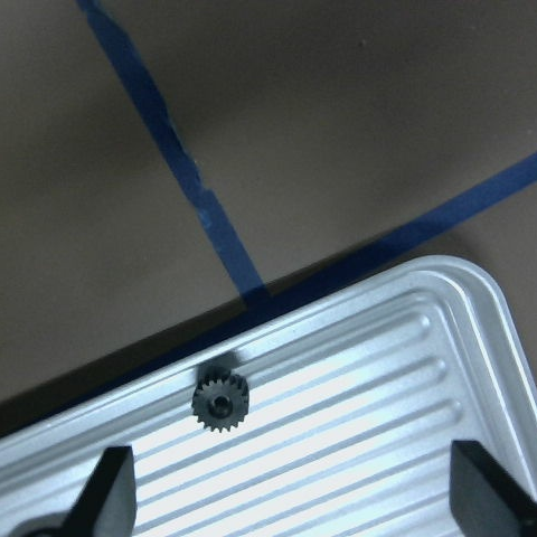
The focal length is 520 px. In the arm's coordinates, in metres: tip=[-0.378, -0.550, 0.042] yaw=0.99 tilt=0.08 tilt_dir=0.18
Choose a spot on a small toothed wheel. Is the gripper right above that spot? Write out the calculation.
Small toothed wheel: pixel (219, 402)
Where the gripper would land: (274, 394)
Error right in the picture: about -0.022 m
Error up in the picture: about 0.001 m
Picture right, in the arm's axes = (cos(yaw), sin(yaw)) = (cos(0.99), sin(0.99)) = (0.549, 0.836)
Picture up, in the arm's axes = (-sin(yaw), cos(yaw)) = (-0.836, 0.549)
Move = error right * picture right + error up * picture up = -0.022 * (0.549, 0.836) + 0.001 * (-0.836, 0.549) = (-0.013, -0.018) m
Target = tip + move = (-0.378, -0.550) + (-0.013, -0.018) = (-0.391, -0.568) m
Length of the move = sqrt((-0.013)^2 + (-0.018)^2) = 0.022 m
Lined up (within 0.02 m)? 0.022 >= 0.02, so no
